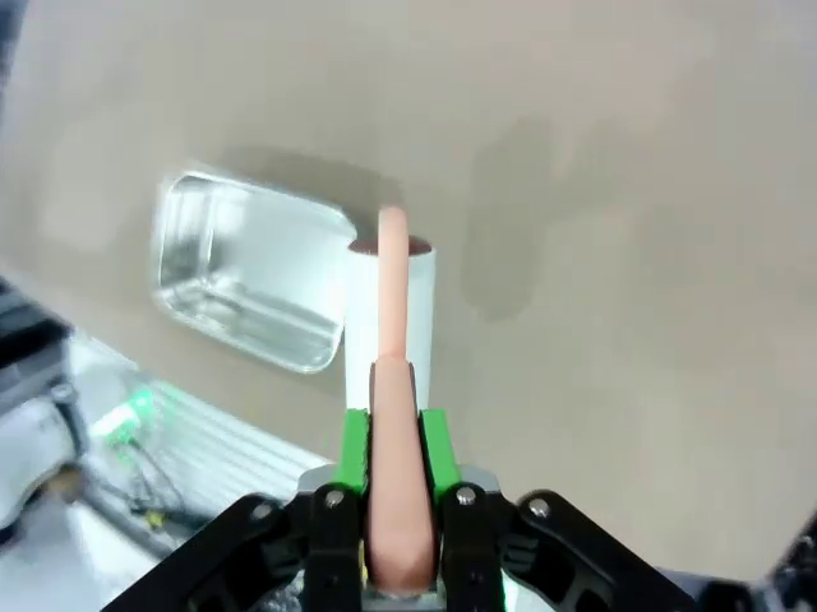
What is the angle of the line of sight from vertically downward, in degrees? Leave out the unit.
22

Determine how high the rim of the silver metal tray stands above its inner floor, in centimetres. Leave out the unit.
6

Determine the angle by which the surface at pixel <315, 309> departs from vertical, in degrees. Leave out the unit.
85

